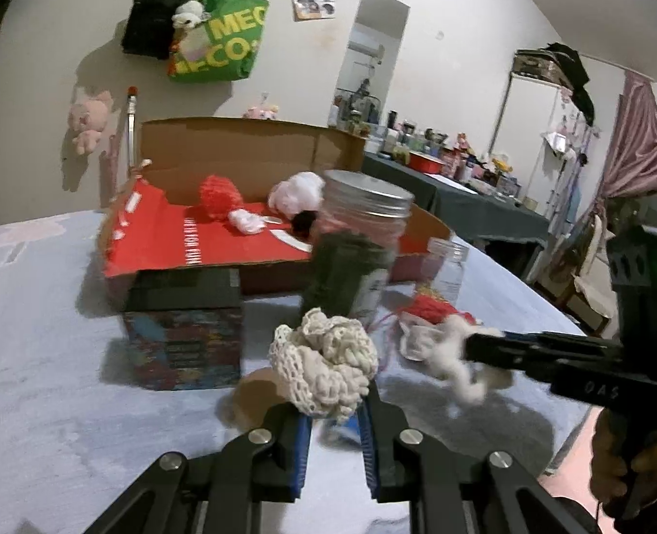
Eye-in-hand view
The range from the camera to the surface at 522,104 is 154.3 cm.
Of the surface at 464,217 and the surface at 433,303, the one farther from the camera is the surface at 464,217.
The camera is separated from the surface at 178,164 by 38.7 cm.
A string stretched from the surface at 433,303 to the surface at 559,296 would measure 266.3 cm.
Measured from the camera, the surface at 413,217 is 38.2 cm away.
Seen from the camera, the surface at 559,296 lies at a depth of 205.1 cm.
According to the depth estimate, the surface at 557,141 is 136.6 cm from the camera.
